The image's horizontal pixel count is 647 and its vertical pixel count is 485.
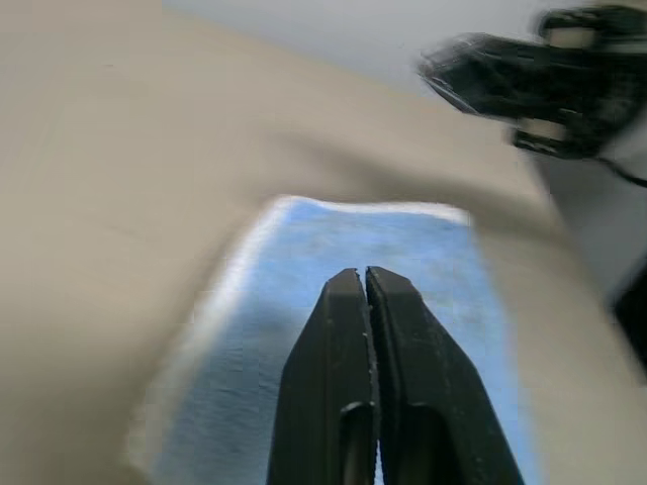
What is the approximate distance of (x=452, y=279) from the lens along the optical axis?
0.238m

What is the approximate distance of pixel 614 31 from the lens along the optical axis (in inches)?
6.40

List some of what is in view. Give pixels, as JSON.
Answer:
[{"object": "towel", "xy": [304, 302]}]

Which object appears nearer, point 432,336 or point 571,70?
point 432,336

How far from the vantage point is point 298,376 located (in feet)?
0.215

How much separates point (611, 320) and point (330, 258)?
0.192 meters

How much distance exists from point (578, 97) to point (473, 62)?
0.052m

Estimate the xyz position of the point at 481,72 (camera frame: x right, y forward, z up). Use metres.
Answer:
(0.067, 0.167, 0.073)

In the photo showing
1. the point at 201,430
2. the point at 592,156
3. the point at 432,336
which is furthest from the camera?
the point at 592,156

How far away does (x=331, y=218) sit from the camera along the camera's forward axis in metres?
0.250

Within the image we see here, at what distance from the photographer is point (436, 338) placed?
69mm

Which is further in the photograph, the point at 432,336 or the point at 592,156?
the point at 592,156

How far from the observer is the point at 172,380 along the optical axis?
0.495 ft

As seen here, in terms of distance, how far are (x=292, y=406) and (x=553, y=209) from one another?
0.386m

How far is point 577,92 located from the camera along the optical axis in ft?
0.563

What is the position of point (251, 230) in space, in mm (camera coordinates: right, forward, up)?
(-41, 230, 8)

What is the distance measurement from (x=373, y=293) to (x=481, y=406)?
3.0cm

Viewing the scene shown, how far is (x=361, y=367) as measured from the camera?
0.208 feet
